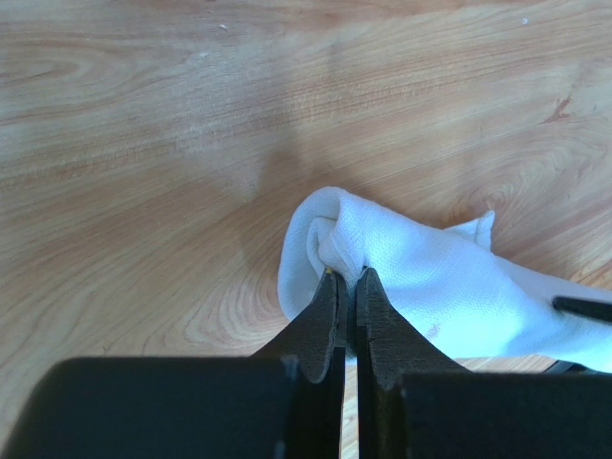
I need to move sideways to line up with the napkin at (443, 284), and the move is 1.4 inches to the right.
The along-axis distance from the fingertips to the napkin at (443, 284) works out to 0.4 inches.
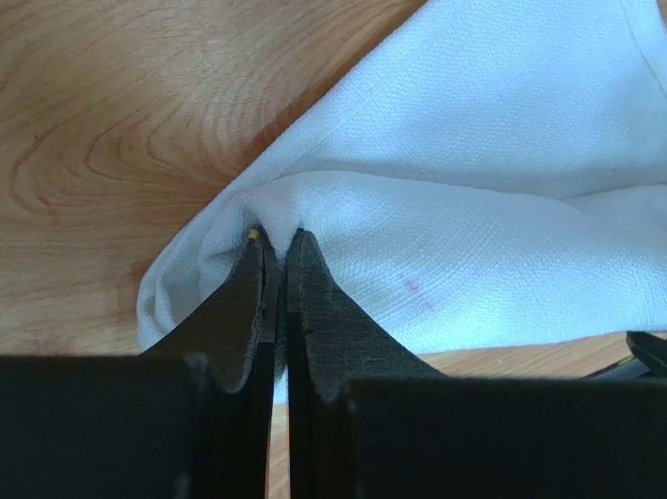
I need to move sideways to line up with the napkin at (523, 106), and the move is 2.7 inches to the right.
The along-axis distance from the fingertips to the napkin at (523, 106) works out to 1.9 inches.
